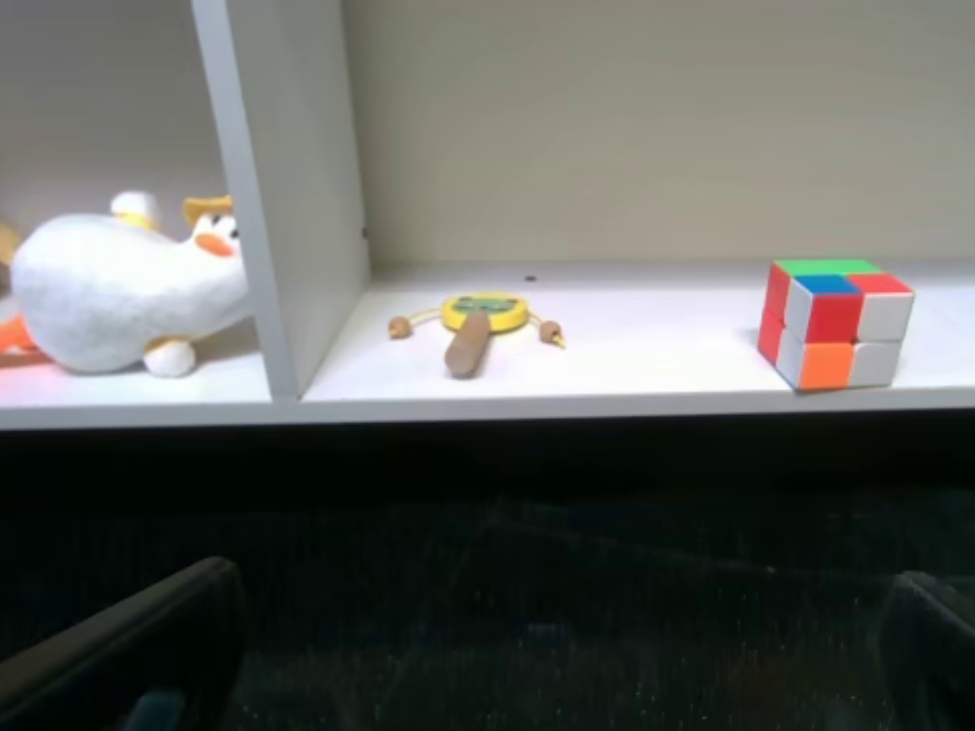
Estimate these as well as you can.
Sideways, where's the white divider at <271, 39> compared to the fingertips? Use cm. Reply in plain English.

For the fingers to line up with the white divider at <271, 39>, the hand should shift 14.5 cm left.

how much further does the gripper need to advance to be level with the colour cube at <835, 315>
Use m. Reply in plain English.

To be level with the colour cube at <835, 315>, the gripper must still advance 0.203 m.

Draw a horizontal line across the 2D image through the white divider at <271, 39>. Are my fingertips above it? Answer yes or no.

No.

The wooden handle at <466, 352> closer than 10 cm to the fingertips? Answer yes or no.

no

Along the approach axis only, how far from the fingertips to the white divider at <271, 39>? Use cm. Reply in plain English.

The approach-axis offset between the TCP and the white divider at <271, 39> is 24.4 cm.

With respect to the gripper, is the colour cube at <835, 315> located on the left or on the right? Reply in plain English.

The lateral correction needed for the colour cube at <835, 315> is to the right.

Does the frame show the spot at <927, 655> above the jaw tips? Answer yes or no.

No.

